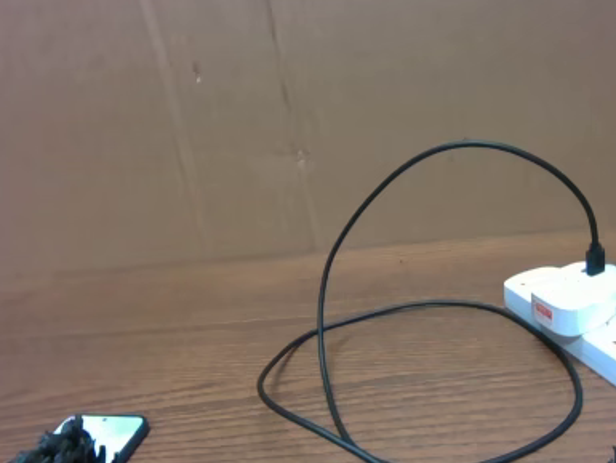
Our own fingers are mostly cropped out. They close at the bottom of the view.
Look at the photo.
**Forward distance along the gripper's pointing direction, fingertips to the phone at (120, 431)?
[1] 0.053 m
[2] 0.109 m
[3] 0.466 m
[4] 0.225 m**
[4]

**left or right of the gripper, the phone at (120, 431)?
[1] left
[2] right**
[1]

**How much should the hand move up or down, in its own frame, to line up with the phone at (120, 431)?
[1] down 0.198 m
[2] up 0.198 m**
[1]

